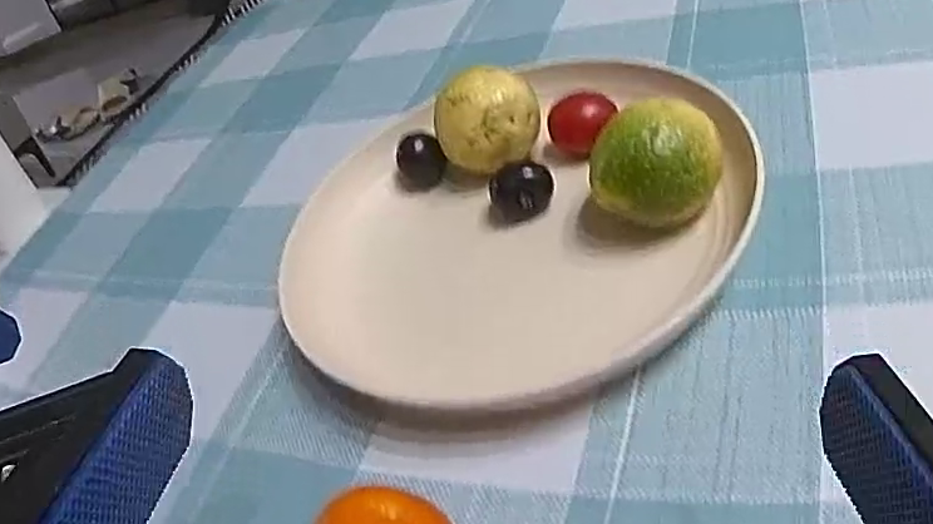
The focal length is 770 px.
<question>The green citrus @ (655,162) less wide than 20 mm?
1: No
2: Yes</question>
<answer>1</answer>
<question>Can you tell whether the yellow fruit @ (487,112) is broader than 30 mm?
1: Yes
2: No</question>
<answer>1</answer>
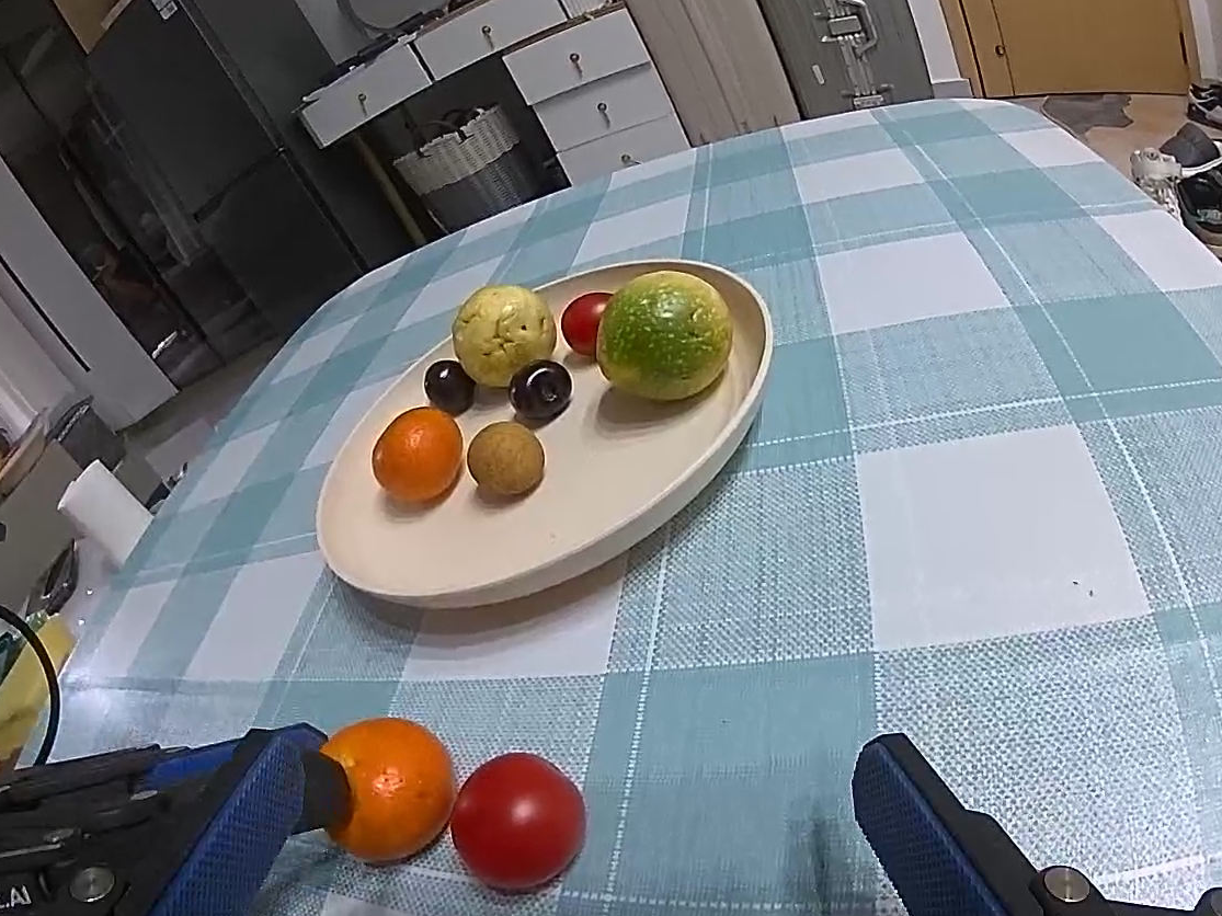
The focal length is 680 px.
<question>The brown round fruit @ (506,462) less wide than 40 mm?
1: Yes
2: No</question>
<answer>1</answer>
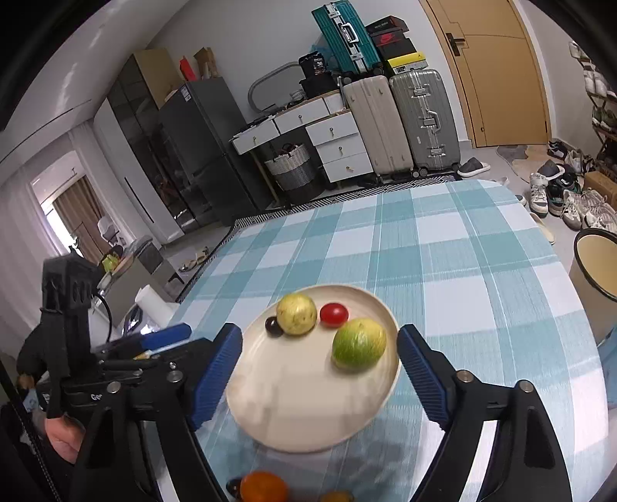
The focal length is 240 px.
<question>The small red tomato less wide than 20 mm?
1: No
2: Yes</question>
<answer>1</answer>
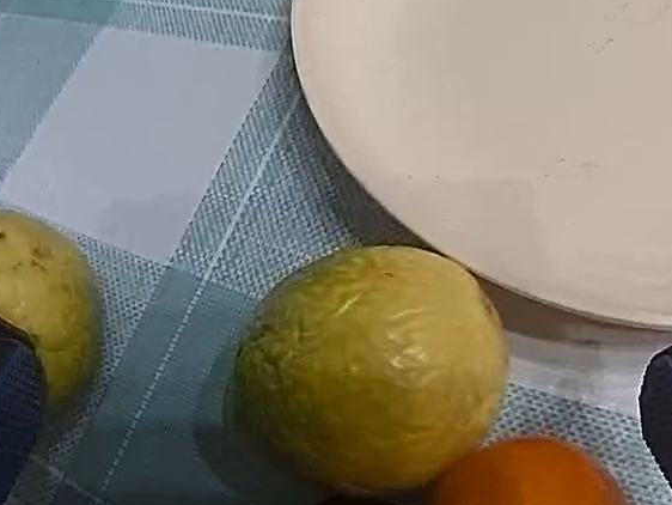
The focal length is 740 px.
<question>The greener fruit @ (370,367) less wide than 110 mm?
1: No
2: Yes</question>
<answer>2</answer>
